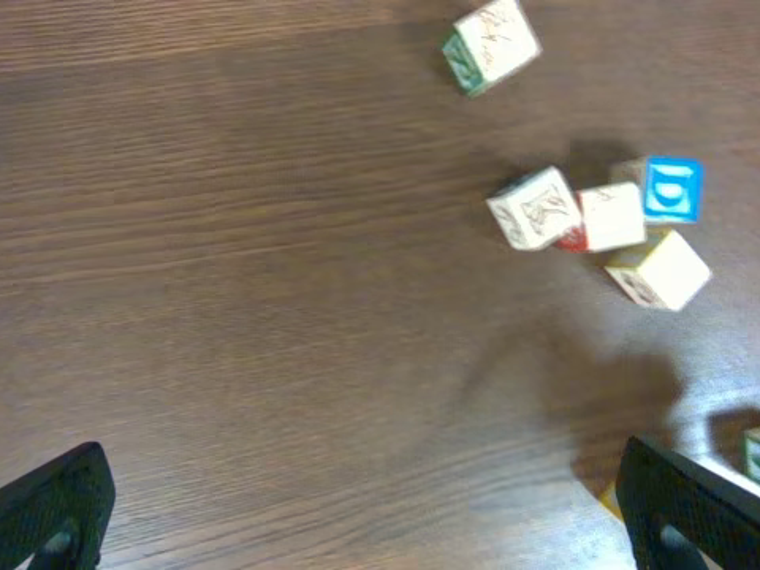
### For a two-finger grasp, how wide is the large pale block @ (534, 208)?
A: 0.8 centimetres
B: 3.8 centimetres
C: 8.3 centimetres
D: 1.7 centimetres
B: 3.8 centimetres

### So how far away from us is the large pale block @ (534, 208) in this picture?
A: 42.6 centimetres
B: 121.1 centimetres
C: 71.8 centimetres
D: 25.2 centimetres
D: 25.2 centimetres

